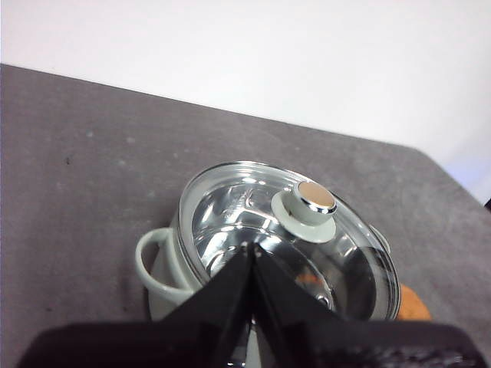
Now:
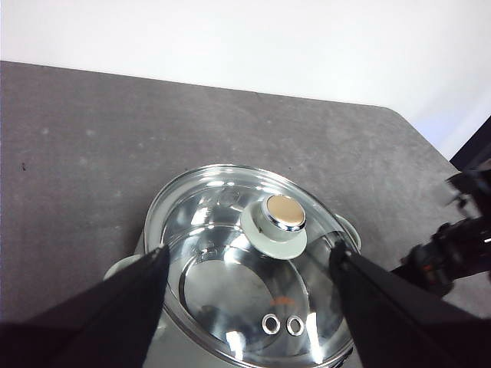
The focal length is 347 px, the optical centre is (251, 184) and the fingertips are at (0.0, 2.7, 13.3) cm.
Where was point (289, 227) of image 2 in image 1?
[320, 209]
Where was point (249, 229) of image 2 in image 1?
[280, 212]
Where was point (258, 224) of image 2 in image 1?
[289, 207]
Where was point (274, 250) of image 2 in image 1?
[303, 232]
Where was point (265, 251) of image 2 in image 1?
[294, 232]
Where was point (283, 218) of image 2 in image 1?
[314, 200]
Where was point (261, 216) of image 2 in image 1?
[292, 198]
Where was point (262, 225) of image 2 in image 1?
[293, 208]
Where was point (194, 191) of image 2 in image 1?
[226, 184]
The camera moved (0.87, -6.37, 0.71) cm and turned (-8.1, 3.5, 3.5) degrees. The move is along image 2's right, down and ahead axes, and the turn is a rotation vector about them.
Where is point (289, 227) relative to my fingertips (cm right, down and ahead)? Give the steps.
In image 1: (320, 209)
Lens distortion: small
Corrected for the turn = (320, 209) rotated by (8.1, -3.5, -3.5) degrees = (298, 156)
Parallax in y = 156 - 227 = -71 px
Pixels from centre = 156 - 184 = -28 px
Depth = (focal length * move down - pixels from centre * move ahead) / parallax = (347 * (-6.37) - (-28) * 0.71) / (-71) = (-2210.39 - (-19.88)) / (-71) = -2190.51 / (-71) = 30.9 cm
Right of the camera = (x - centre x) * depth / focal length = (289 - 251) * 30.9 / 347 = 3.4 cm
Down from the camera = (y - centre y) * depth / focal length = (227 - 184) * 30.9 / 347 = 3.8 cm
From the fingertips = (right, down, depth) - fingertips = (3.4, 3.8, 30.9) - (0.0, 2.7, 13.3) = (3.4, 1.1, 17.6) cm
Between the fingers? no
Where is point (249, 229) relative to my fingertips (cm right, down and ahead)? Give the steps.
In image 1: (280, 212)
Lens distortion: small
Corrected for the turn = (280, 212) rotated by (8.1, -3.5, -3.5) degrees = (259, 162)
Parallax in y = 162 - 229 = -67 px
Pixels from centre = 162 - 184 = -22 px
Depth = (focal length * move down - pixels from centre * move ahead) / parallax = (347 * (-6.37) - (-22) * 0.71) / (-67) = (-2210.39 - (-15.62)) / (-67) = -2194.77 / (-67) = 32.8 cm
Right of the camera = (x - centre x) * depth / focal length = (249 - 251) * 32.8 / 347 = -0.2 cm
Down from the camera = (y - centre y) * depth / focal length = (229 - 184) * 32.8 / 347 = 4.3 cm
From the fingertips = (right, down, depth) - fingertips = (-0.2, 4.3, 32.8) - (0.0, 2.7, 13.3) = (-0.2, 1.6, 19.5) cm
Between the fingers? no
